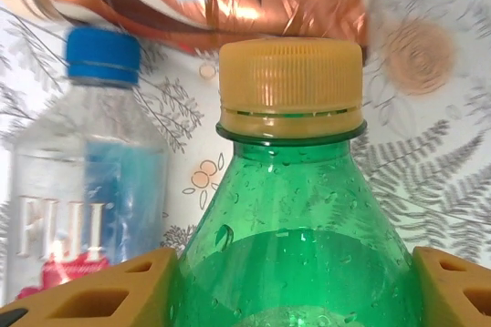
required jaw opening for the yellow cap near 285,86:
0.020 m.
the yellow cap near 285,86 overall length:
0.031 m.
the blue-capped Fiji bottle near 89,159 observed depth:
0.139 m.
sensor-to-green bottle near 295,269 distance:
0.068 m.
